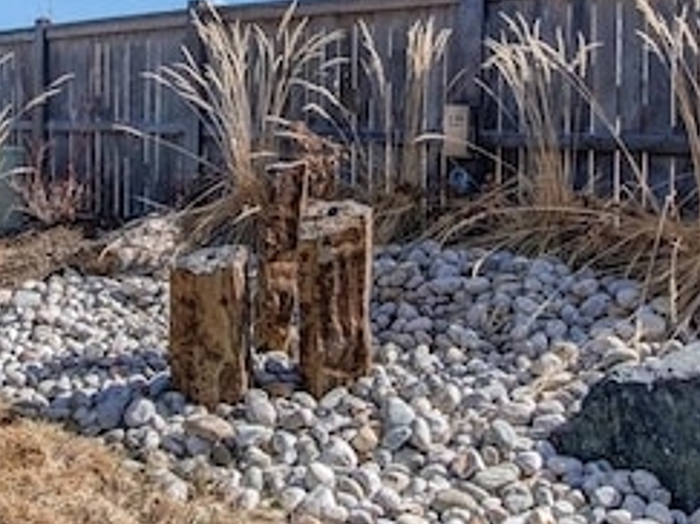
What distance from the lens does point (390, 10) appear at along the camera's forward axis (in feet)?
15.2

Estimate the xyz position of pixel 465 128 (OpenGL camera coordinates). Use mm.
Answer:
(522, 622, -4227)

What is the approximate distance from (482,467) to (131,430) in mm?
979

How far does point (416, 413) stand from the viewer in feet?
8.34

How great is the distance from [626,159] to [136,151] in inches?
128

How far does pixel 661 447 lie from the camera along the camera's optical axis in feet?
7.18

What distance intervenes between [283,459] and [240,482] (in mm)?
139

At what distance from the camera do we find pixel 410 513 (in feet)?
6.85

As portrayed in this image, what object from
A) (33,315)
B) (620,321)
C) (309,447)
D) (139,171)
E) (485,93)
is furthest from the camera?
(139,171)

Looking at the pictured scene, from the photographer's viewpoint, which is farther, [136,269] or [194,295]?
[136,269]

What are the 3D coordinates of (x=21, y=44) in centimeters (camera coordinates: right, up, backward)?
(-248, 164, -665)

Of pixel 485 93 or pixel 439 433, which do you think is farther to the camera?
pixel 485 93

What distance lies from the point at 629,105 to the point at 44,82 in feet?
13.9

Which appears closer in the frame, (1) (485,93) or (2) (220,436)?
(2) (220,436)

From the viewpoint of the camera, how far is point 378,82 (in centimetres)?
454

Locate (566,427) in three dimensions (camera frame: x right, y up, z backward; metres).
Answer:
(0.53, -0.40, -2.38)

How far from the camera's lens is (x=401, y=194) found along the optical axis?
421 centimetres

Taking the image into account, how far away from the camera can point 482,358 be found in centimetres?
292

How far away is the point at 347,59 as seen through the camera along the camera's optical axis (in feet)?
15.9

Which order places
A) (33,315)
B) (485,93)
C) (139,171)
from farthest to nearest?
(139,171) > (485,93) > (33,315)

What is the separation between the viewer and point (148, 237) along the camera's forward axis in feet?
14.3

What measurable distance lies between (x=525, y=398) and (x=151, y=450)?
101 centimetres

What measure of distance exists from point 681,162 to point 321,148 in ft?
5.00
